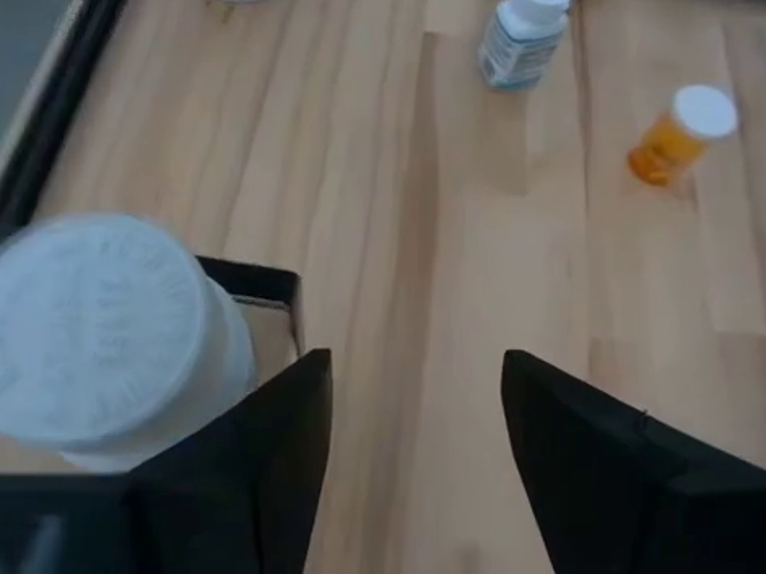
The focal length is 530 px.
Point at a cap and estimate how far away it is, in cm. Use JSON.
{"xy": [80, 332], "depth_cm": 9.2}
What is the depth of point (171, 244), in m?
0.100
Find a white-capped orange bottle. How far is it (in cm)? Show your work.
Pixel: (698, 119)
Opposite edges: (662, 116), (699, 154)
Size in the image = sqrt((699 - 662)^2 + (154 - 116)^2) = 53 px
Actual size: about 3.8 cm
Depth = focal length * actual size / size in the image = 530 * 3.8 / 53 = 38.0 cm
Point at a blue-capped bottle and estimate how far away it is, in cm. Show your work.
Pixel: (529, 20)
Opposite edges: (490, 21), (555, 47)
Size in the image = sqrt((555 - 490)^2 + (47 - 21)^2) = 70 px
Actual size: about 5.3 cm
Depth = focal length * actual size / size in the image = 530 * 5.3 / 70 = 40.1 cm
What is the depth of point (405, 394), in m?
0.335
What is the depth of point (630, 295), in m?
0.376
